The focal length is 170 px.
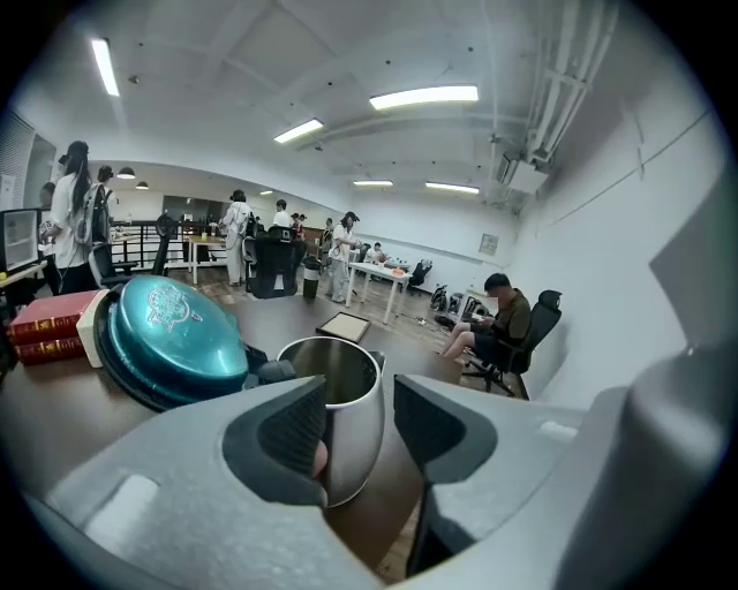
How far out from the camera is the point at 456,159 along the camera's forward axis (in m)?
2.972

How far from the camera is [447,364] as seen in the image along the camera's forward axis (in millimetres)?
526

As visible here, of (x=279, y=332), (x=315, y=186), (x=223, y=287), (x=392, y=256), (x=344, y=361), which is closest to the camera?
(x=344, y=361)

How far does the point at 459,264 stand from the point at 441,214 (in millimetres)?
1545

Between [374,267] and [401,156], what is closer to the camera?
[374,267]

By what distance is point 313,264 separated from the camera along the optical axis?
82.7cm

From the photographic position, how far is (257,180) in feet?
10.773

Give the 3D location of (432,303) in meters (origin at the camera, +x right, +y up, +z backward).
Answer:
(1.642, -0.284, -3.964)

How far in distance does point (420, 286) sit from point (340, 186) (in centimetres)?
425.4

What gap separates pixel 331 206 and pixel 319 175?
1.089 meters

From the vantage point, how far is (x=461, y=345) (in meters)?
1.393

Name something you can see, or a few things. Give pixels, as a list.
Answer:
- open polished steel kettle (359,445)

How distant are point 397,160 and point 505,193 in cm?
276.7

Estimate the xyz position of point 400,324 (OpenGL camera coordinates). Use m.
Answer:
(0.588, -0.522, -2.713)

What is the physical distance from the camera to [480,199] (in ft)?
12.809

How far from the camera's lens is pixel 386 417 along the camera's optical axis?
1.002 ft

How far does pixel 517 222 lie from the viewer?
360.1 cm

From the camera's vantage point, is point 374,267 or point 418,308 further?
point 418,308
